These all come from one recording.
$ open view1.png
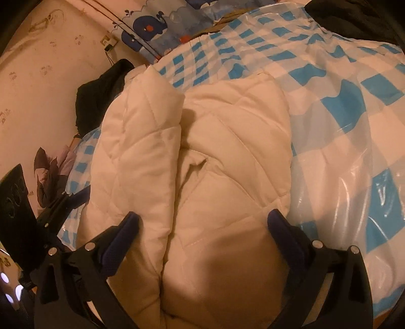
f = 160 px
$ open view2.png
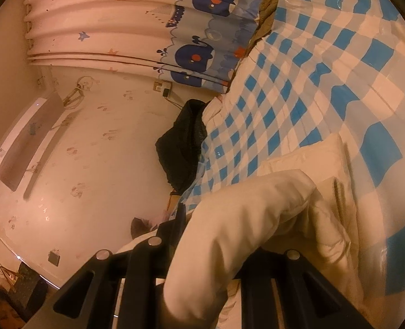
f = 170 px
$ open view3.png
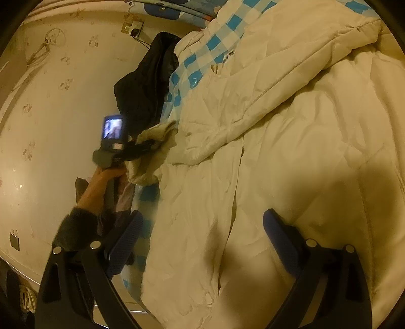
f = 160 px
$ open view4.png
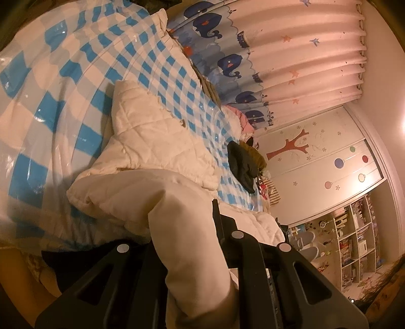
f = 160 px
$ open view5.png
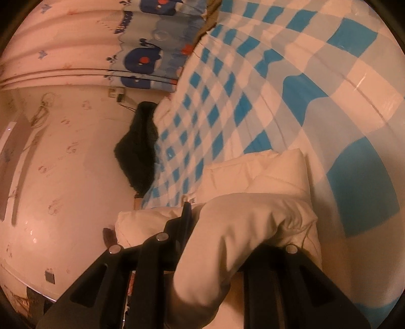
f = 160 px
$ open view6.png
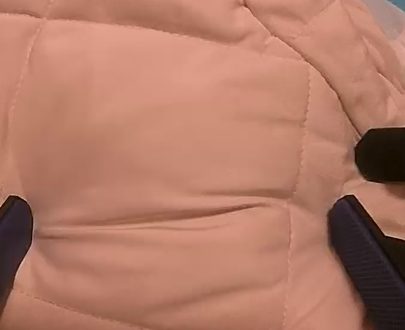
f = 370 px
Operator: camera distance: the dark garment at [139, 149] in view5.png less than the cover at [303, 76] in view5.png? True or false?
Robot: False.
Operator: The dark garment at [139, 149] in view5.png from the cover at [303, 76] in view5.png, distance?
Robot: 96.5 cm.
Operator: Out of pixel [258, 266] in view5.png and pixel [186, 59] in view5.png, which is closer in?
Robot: Pixel [258, 266] in view5.png.
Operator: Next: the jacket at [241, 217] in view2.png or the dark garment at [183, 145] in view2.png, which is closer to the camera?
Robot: The jacket.
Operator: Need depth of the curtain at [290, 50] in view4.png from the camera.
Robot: 92.4 cm.
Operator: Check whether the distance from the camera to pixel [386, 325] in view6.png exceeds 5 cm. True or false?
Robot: True.
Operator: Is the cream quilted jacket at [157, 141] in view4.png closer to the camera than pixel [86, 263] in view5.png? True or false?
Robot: True.
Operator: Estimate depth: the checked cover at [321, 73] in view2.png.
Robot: 24.5 cm.
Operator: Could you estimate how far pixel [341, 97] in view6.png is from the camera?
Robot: 11.9 cm.
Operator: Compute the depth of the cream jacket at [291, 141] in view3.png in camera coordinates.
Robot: 10.4 cm.
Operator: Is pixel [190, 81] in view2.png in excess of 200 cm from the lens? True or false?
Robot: False.
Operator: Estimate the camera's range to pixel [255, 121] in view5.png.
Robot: 23.0 cm.
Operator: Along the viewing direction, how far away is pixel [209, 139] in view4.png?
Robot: 91.5 cm.
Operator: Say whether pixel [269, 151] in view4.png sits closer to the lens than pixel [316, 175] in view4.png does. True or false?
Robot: False.
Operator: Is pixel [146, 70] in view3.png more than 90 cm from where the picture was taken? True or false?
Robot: False.
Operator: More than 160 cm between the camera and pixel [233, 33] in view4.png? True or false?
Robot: False.
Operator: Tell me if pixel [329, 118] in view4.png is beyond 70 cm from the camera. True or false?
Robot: True.
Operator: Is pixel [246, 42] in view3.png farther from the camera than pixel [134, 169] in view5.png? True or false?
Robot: False.
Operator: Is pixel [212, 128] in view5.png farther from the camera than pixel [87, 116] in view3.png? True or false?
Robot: False.
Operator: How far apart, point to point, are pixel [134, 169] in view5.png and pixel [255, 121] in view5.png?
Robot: 91.8 cm.
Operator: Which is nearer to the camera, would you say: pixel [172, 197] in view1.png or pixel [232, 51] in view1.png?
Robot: Pixel [172, 197] in view1.png.
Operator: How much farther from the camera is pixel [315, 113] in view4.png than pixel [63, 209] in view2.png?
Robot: 86.9 cm.
